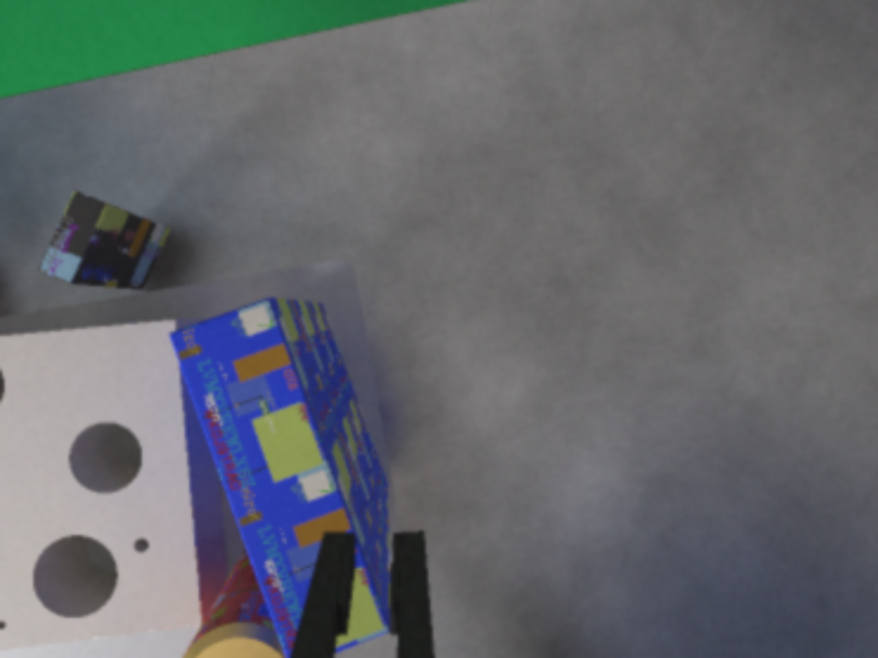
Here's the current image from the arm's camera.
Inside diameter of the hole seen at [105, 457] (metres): 0.036
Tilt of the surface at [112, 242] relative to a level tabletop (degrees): 90
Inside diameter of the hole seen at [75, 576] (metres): 0.042
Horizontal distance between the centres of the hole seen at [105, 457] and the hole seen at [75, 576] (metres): 0.061
